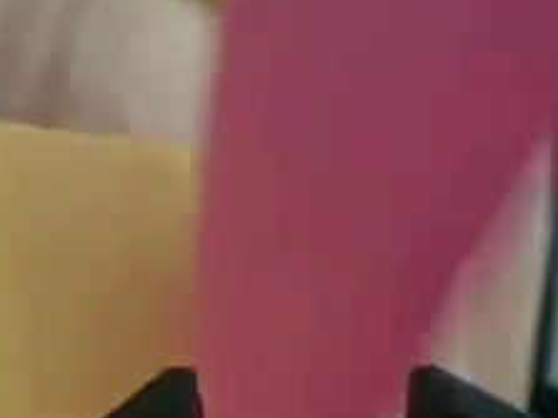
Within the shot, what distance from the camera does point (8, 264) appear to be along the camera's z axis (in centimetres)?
30.2

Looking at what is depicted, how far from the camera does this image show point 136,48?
1.171 ft

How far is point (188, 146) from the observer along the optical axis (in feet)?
1.19

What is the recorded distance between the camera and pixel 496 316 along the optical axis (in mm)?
464

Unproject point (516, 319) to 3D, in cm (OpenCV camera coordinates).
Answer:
(13.7, 6.5, 47.4)

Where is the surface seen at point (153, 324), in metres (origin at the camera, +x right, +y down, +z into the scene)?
(-0.052, 0.048, 0.334)

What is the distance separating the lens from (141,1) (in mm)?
364

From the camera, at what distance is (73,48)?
338 millimetres

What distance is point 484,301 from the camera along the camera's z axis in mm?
459

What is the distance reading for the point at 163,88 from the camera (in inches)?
14.21

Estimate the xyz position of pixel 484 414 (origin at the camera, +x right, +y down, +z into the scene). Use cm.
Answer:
(2.2, 2.2, 8.8)

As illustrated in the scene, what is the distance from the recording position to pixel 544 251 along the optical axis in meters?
0.50
